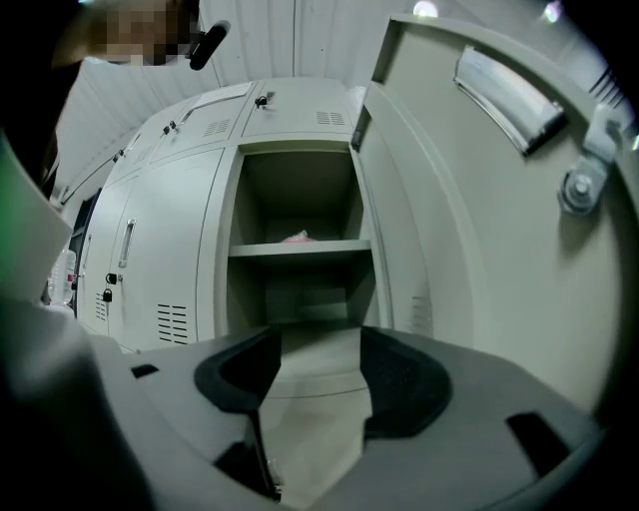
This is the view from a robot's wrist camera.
1. Between pixel x=338, y=357 and pixel x=412, y=323, which is at greater depth?
Pixel x=338, y=357
2. pixel x=286, y=249 vs pixel x=406, y=141, which is further away
Pixel x=286, y=249
3. Could you estimate how far pixel x=361, y=188 is from the camera?
About 0.255 m
4. What's the front-to-back distance from pixel x=357, y=367 to pixel x=343, y=139, relative to the camera?
About 0.097 m
5. what is distance between pixel x=406, y=141 and pixel x=286, y=249
About 0.237 m
6. Please compute the straight-line distance between pixel x=343, y=139 and pixel x=361, y=188.
About 0.138 m
